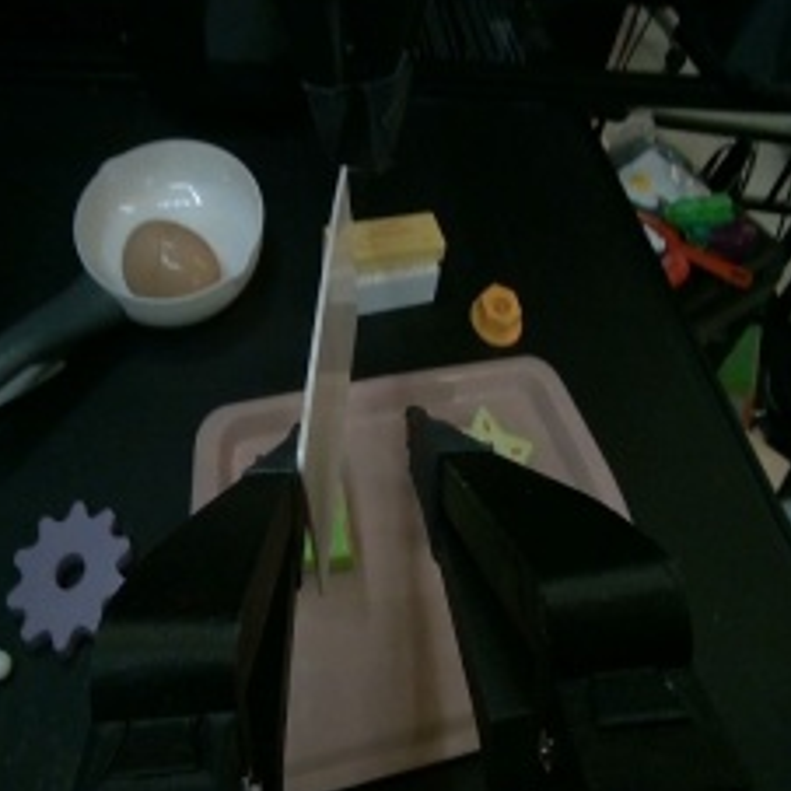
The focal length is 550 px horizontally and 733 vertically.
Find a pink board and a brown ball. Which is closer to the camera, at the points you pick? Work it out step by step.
Pink board: at (379, 677), depth ≈ 25.4 cm
Brown ball: at (173, 229), depth ≈ 33.9 cm
Compare the depths: 25.4 < 33.9
Closer to the camera: pink board
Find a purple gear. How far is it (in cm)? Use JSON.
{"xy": [68, 572], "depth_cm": 26.9}
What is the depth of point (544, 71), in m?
0.50
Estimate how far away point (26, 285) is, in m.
0.35
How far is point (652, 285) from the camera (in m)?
0.40
